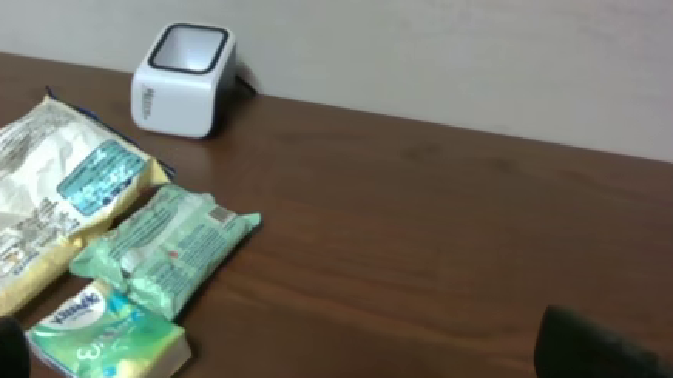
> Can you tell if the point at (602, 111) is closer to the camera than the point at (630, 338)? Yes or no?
no
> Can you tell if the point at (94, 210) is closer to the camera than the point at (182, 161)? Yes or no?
yes
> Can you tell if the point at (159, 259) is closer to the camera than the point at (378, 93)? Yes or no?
yes
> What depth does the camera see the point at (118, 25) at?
It's 0.596 m away.
